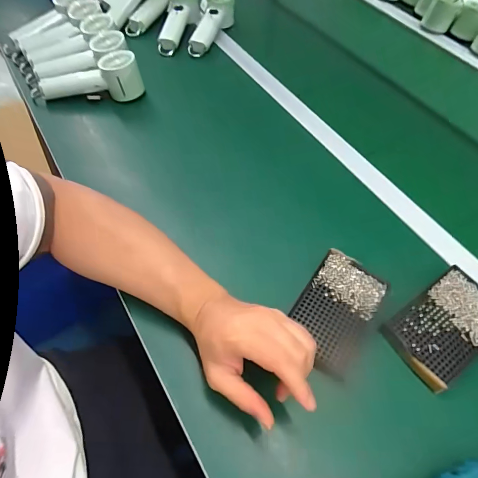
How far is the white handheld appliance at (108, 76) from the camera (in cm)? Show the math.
Edge pixels: (32, 98), (138, 64)
True size: about 19.3 cm
Size in the image = sqrt((138 - 32)^2 + (98 - 64)^2) = 111 px
Focal length: about 360 px
Depth = focal length * true size / size in the image = 360 * 19.3 / 111 = 62.6 cm
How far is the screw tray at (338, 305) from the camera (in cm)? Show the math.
Edge pixels: (369, 272), (313, 366)
True size: about 13.1 cm
Size in the image = sqrt((369 - 313)^2 + (366 - 272)^2) = 109 px
Depth = focal length * true size / size in the image = 360 * 13.1 / 109 = 43.3 cm
